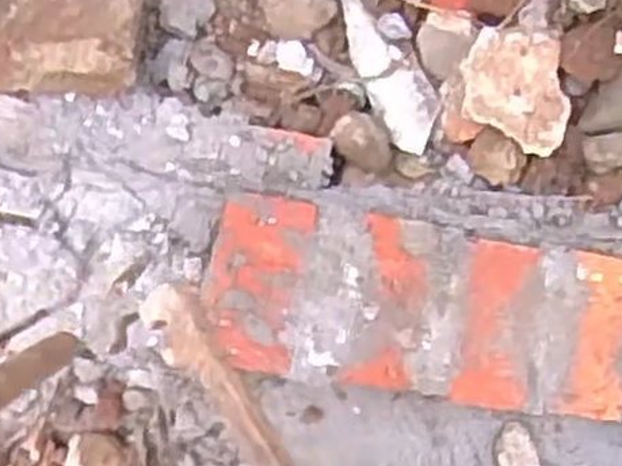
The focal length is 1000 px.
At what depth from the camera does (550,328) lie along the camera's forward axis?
3.030ft

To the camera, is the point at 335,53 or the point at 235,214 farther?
the point at 335,53

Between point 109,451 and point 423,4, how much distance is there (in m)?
0.519

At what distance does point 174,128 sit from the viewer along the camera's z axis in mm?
961

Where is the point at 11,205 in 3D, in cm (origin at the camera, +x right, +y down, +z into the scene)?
(-26.3, -2.5, 91.4)

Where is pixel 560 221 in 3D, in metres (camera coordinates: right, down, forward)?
(0.246, -0.011, 0.972)

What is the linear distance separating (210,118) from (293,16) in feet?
0.416

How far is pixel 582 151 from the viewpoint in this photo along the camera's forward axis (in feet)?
3.138

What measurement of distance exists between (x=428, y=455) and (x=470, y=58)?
396 millimetres

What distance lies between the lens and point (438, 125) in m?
0.998

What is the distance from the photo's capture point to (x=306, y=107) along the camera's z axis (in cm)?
101.8

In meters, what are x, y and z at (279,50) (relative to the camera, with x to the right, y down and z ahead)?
(-0.030, -0.178, 0.979)

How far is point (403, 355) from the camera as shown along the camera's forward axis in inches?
35.90

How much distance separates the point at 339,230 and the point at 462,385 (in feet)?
0.601

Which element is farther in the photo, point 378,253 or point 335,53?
point 335,53

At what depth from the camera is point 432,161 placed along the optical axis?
100.6cm

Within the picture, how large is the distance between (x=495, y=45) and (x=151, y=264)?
38.1 cm

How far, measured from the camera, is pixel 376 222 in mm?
923

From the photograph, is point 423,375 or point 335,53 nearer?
point 423,375

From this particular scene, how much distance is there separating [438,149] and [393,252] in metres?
0.146

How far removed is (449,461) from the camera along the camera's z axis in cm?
100.4
